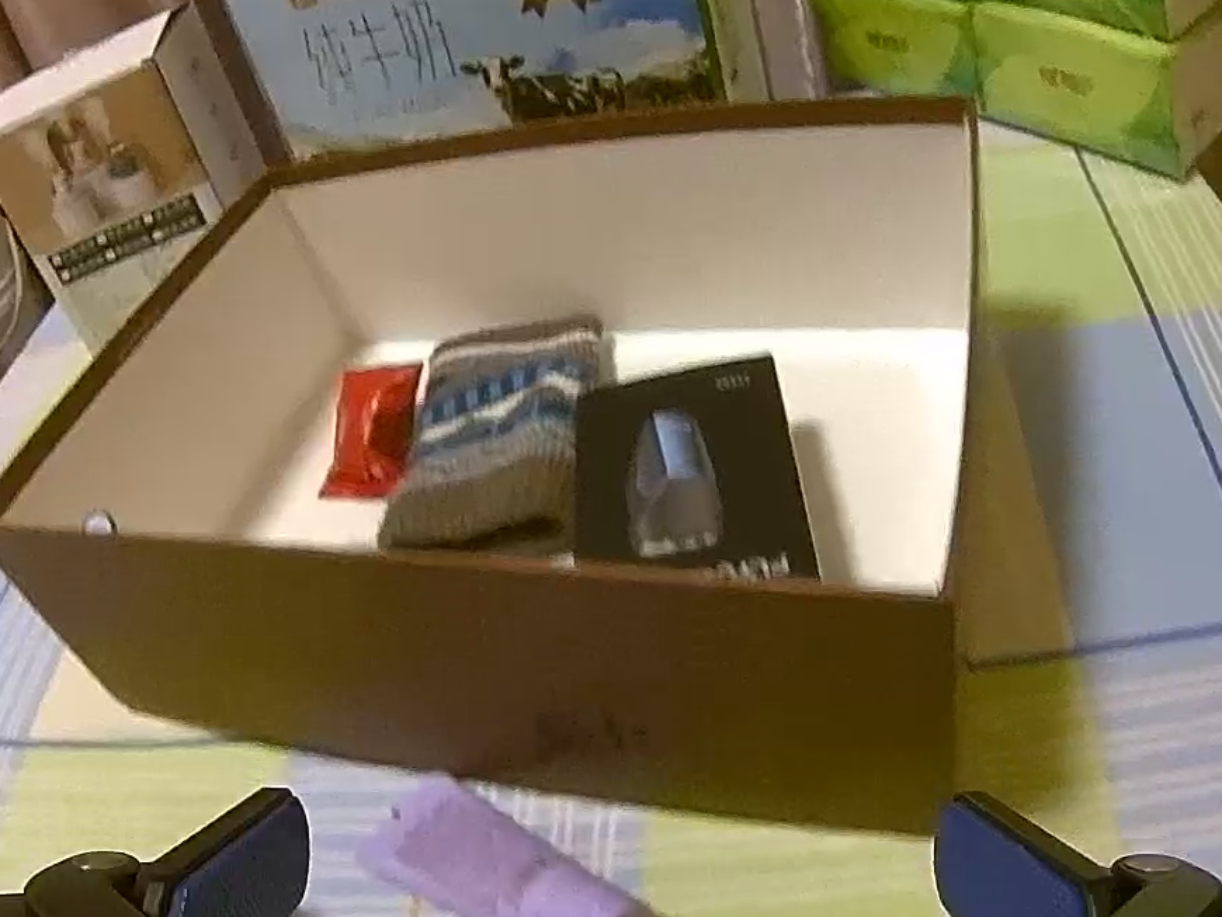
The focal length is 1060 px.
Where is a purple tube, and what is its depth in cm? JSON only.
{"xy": [518, 886], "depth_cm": 29.5}
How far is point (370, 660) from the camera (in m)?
0.31
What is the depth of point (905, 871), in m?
0.29
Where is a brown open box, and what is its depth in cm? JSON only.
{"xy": [514, 677], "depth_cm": 29.0}
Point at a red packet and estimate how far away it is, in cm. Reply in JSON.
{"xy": [374, 430], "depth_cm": 46.3}
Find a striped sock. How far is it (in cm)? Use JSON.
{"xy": [492, 437], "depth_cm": 42.9}
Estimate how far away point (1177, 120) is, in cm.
46.0
